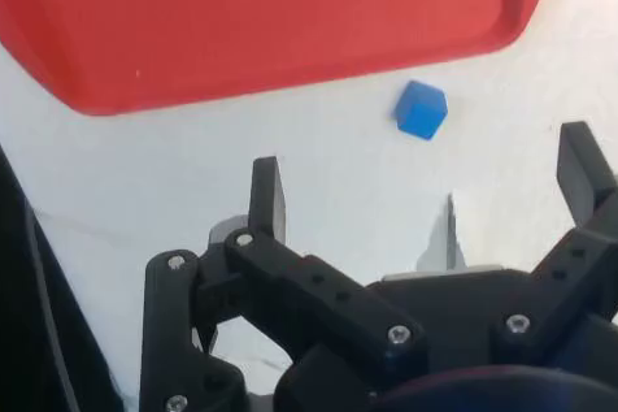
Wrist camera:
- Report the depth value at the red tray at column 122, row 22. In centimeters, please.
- Looks like 57.8cm.
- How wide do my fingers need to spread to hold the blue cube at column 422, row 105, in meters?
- I'd put it at 0.037m.
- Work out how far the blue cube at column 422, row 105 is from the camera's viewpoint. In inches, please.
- The camera is 23.2in from the blue cube at column 422, row 105.
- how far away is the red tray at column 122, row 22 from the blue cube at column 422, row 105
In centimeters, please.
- About 22.8cm.
